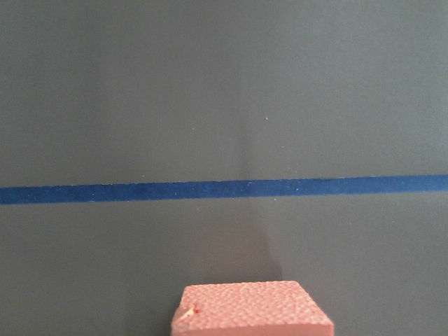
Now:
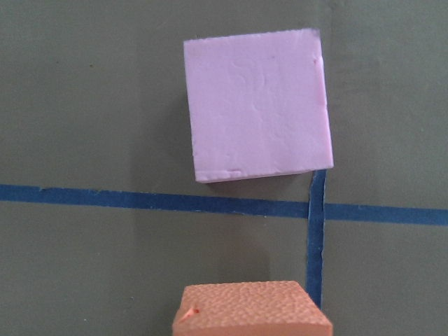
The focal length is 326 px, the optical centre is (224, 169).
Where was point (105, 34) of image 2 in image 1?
out of view
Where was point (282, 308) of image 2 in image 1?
moved
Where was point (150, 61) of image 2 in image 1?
out of view
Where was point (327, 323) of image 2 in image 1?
moved
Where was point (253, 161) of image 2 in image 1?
out of view
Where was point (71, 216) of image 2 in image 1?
out of view
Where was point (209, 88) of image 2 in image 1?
out of view
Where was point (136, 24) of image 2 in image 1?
out of view
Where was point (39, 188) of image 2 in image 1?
out of view
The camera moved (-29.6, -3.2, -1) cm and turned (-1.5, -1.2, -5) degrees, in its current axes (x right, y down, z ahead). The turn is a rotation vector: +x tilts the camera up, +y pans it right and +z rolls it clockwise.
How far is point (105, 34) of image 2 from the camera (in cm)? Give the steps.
In image 1: out of view, so can't triangulate
Depth by eye ≈ 20.2 cm
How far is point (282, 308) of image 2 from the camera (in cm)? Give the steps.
In image 1: it moved, so can't triangulate
Depth by eye ≈ 13.7 cm
